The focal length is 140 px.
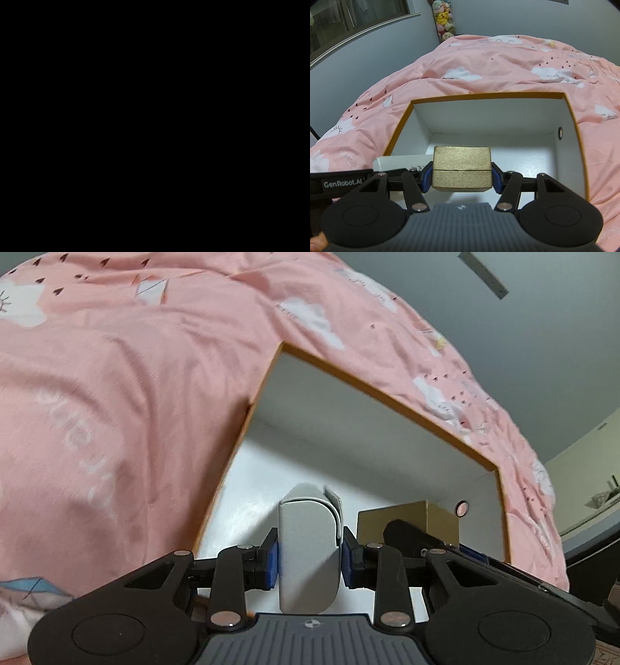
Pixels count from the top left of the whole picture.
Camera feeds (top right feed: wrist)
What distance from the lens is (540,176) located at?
85mm

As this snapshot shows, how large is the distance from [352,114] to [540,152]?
629 mm

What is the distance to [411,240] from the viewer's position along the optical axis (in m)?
0.04

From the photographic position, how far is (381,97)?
1.608 ft

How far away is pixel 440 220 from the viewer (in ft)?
0.16

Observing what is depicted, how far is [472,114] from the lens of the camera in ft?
0.92

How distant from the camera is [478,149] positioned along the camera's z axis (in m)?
0.13

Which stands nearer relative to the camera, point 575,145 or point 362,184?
point 362,184

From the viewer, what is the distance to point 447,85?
0.44 metres

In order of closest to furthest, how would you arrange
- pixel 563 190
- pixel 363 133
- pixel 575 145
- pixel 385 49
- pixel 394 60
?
pixel 563 190
pixel 575 145
pixel 363 133
pixel 385 49
pixel 394 60

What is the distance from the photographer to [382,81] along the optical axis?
0.58 m

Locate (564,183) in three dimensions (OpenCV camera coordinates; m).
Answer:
(0.162, 0.083, 0.177)

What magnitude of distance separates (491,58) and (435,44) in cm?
177.3

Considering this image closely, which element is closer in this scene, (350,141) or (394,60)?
(350,141)

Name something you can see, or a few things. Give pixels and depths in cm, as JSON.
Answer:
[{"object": "open storage box", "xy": [568, 152], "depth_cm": 17.4}, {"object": "gold box", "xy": [462, 167], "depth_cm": 12.5}, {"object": "pink bedspread", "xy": [484, 64], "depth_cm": 48.1}]

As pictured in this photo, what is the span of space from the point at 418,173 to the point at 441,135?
0.25m

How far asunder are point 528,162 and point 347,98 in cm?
144.5

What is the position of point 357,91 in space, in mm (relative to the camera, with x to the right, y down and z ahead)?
(-999, -374, 1078)
